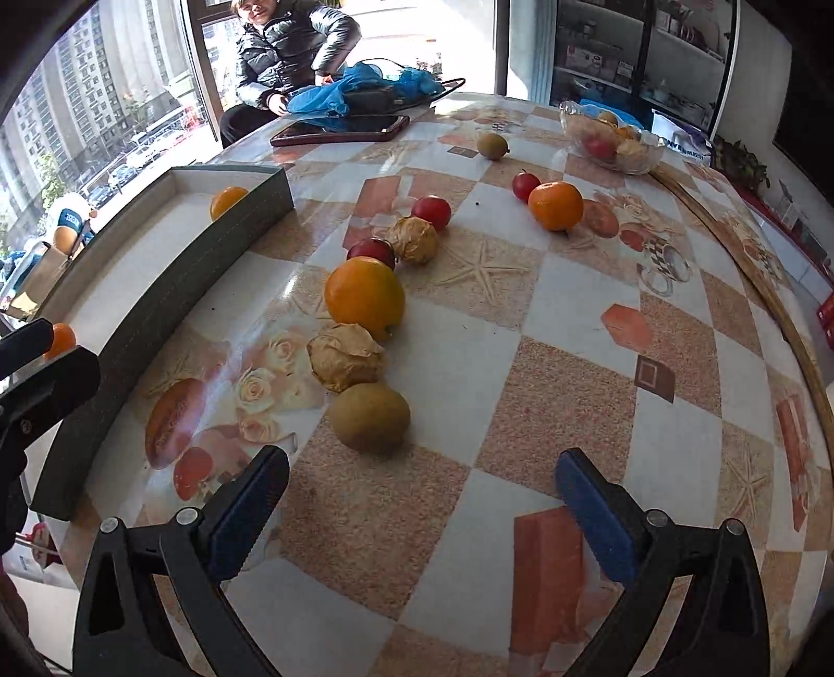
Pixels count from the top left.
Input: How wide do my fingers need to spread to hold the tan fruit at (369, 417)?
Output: 2.8 cm
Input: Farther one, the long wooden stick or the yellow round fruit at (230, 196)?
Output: The long wooden stick
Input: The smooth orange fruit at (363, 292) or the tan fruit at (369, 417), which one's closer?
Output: The tan fruit
